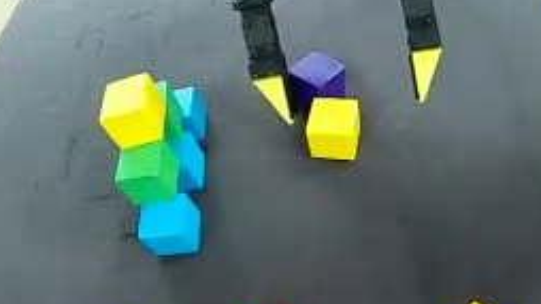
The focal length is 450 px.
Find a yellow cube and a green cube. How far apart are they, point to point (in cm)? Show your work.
Yellow cube: pixel (333, 117), depth ≈ 29.2 cm
Green cube: pixel (150, 169), depth ≈ 25.3 cm
Offset in the image plane ≈ 11.4 cm
Depth offset = 29.2 - 25.3 = 3.9 cm
Distance = √(offset in the image plane² + depth offset²) = √(11.4² + 3.9²) = 12.0 cm
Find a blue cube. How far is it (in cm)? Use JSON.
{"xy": [169, 224], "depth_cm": 26.6}
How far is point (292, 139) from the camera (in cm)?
32.6
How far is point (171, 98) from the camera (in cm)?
29.3
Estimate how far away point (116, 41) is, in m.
0.432
